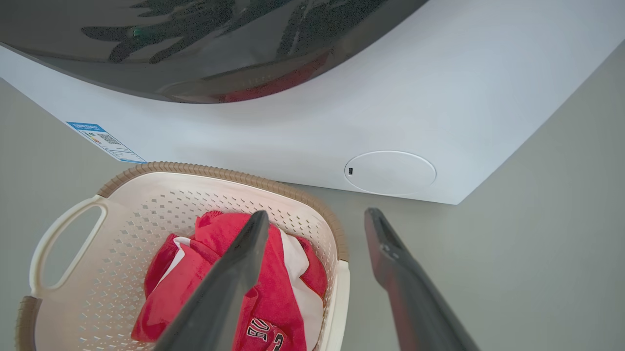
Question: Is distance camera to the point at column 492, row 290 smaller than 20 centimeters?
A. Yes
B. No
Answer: B

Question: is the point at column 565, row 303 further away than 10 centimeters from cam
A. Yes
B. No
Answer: A

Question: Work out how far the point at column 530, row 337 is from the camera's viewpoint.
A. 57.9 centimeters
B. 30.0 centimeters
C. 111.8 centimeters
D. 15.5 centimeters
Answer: B

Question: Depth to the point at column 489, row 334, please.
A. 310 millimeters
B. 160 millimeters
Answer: A

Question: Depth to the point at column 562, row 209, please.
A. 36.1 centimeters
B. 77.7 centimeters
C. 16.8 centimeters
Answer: A

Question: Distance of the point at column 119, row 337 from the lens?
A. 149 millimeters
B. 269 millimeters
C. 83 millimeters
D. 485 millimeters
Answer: B

